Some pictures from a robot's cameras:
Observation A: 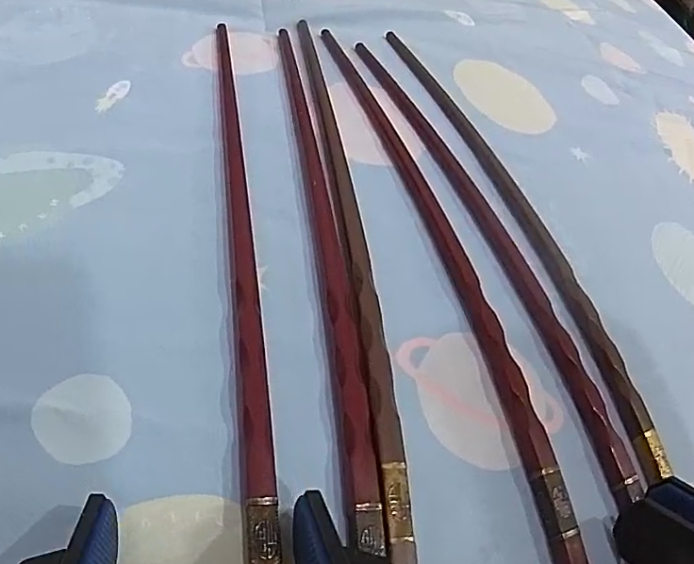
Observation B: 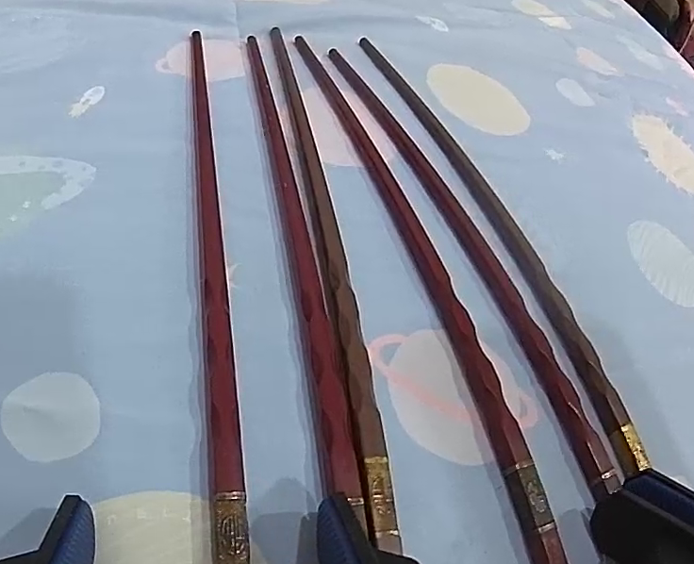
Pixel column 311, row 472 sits 13.3 centimeters from the camera.
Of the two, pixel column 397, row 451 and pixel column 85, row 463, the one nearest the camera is pixel column 85, row 463.
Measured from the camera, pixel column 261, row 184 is 18.7 centimeters away.
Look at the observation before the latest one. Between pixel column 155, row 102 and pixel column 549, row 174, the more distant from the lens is pixel column 549, row 174.
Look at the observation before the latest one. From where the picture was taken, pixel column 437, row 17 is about 28.9 centimeters away.
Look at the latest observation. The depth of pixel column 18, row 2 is 23.2 centimeters.
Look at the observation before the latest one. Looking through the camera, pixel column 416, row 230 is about 18.8 centimeters away.
